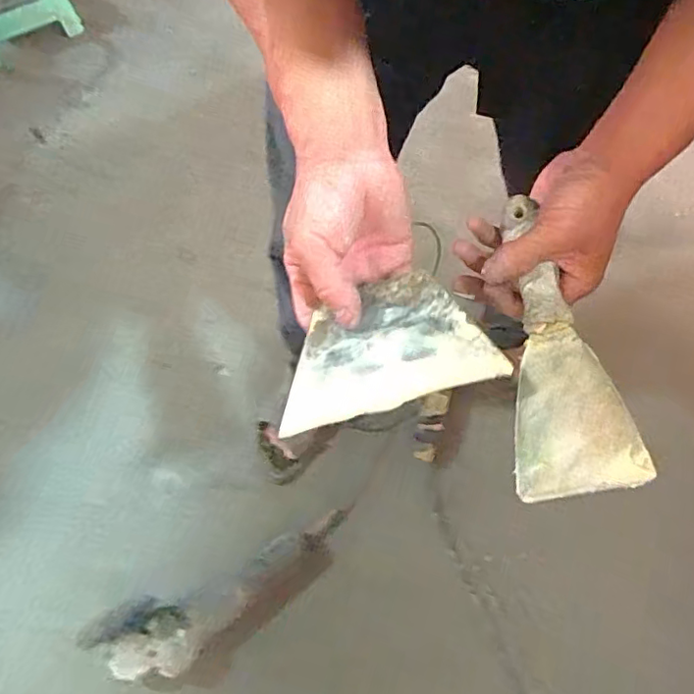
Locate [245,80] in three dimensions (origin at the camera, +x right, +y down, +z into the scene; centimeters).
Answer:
(-25.2, -67.1, 140.3)

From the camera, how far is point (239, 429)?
984 mm

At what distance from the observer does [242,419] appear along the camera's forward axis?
3.246 feet

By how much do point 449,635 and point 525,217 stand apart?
2.307 feet

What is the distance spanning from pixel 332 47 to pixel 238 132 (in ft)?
3.478

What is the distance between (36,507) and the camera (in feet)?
3.330

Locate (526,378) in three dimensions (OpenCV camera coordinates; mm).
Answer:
(114, 18, 362)

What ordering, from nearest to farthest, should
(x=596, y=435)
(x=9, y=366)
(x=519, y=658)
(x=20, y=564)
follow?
(x=596, y=435) < (x=519, y=658) < (x=20, y=564) < (x=9, y=366)

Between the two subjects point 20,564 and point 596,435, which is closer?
point 596,435

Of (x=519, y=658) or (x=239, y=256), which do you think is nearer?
(x=519, y=658)

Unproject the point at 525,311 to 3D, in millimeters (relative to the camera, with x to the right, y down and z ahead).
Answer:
(118, -24, 372)

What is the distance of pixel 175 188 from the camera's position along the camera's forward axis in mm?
1289

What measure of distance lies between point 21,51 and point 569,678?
1644 mm

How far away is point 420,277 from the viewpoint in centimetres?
37.5

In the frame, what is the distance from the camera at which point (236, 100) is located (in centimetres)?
138.2

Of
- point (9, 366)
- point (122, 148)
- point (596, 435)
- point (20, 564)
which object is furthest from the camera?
point (122, 148)

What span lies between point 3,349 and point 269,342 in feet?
1.539

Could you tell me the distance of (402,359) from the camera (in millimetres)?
359

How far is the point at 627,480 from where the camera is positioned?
12.49 inches

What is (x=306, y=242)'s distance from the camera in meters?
0.356

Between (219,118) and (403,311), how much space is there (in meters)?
1.184

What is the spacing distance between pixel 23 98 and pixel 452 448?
1.318 m

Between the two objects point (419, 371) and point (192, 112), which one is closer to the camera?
point (419, 371)
